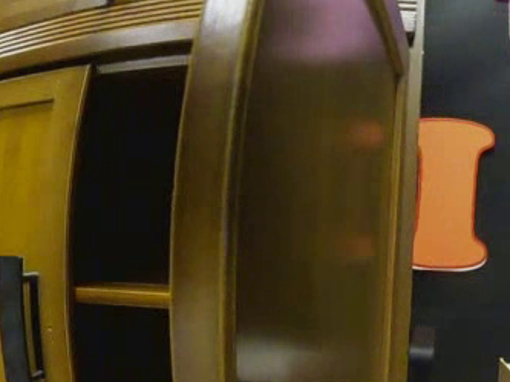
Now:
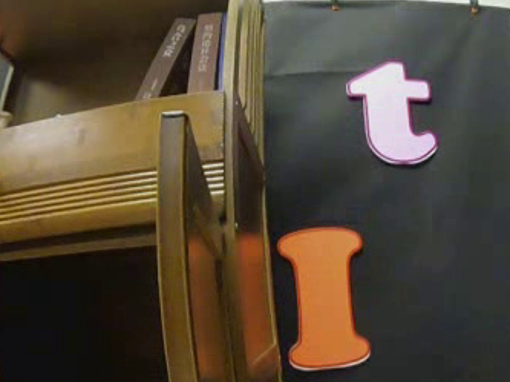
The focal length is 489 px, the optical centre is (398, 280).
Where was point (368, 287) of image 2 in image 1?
[494, 188]
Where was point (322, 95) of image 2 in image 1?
out of view
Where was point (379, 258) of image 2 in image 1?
[509, 160]
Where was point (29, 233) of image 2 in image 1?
[155, 38]
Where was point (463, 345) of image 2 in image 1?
out of view
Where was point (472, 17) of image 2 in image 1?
out of view
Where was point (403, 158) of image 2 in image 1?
out of view
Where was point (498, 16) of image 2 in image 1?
out of view
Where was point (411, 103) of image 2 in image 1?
out of view
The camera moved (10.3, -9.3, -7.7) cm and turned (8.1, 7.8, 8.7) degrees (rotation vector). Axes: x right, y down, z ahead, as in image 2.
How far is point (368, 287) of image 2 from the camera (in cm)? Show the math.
Match in image 1: (494, 188)
Lens distortion: too large to triangulate
Depth by eye ~ 100.7 cm
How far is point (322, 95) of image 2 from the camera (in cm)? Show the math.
Match in image 1: out of view, so can't triangulate
Depth by eye ~ 105.7 cm
